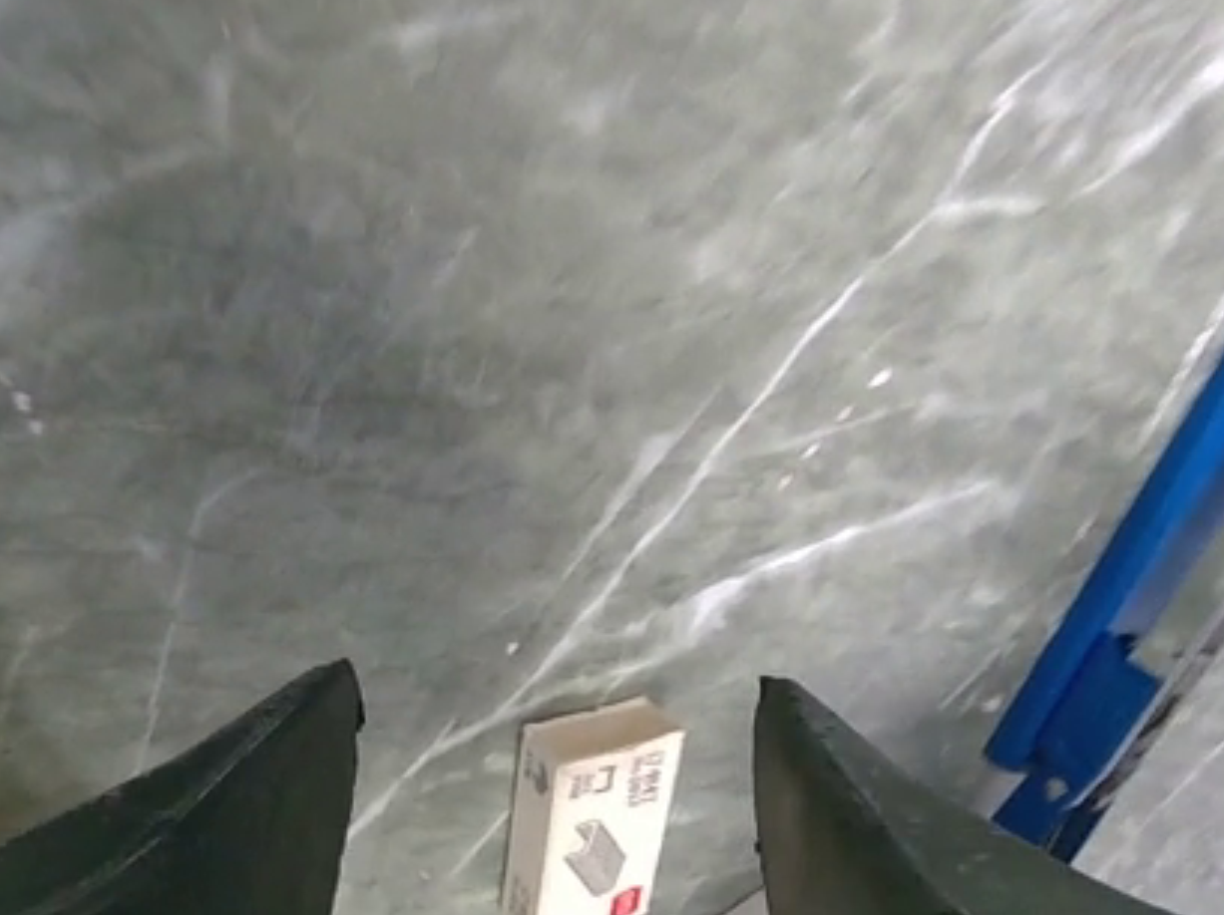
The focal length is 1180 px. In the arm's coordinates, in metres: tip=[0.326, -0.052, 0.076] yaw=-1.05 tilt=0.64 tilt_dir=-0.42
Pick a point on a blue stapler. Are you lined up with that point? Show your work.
Blue stapler: pixel (1159, 566)
Going straight down, the gripper lands at: (367, 490)
Gap right in the picture ≈ 0.214 m
Gap up in the picture ≈ -0.071 m
Picture right, in the arm's axes = (cos(yaw), sin(yaw)) = (cos(-1.05), sin(-1.05)) = (0.498, -0.867)
Picture up, in the arm's axes = (-sin(yaw), cos(yaw)) = (0.867, 0.498)
Move = gap right * picture right + gap up * picture up = 0.214 * (0.498, -0.867) + (-0.071) * (0.867, 0.498) = (0.045, -0.221) m
New position = tip + move = (0.326, -0.052) + (0.045, -0.221) = (0.371, -0.273) m
Length of the move = sqrt(0.045^2 + (-0.221)^2) = 0.226 m
Lined up (within 0.02 m)? 0.226 >= 0.02, so no
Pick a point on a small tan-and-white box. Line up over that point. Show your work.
Small tan-and-white box: pixel (591, 826)
Going straight down, the gripper lands at: (367, 490)
Gap right in the picture ≈ 0.036 m
Gap up in the picture ≈ -0.083 m
Picture right, in the arm's axes = (cos(yaw), sin(yaw)) = (cos(-1.05), sin(-1.05)) = (0.498, -0.867)
Picture up, in the arm's axes = (-sin(yaw), cos(yaw)) = (0.867, 0.498)
Move = gap right * picture right + gap up * picture up = 0.036 * (0.498, -0.867) + (-0.083) * (0.867, 0.498) = (-0.054, -0.073) m
New position = tip + move = (0.326, -0.052) + (-0.054, -0.073) = (0.272, -0.125) m
Length of the move = sqrt((-0.054)^2 + (-0.073)^2) = 0.091 m
Lined up already (within 0.02 m)? 0.091 >= 0.02, so no
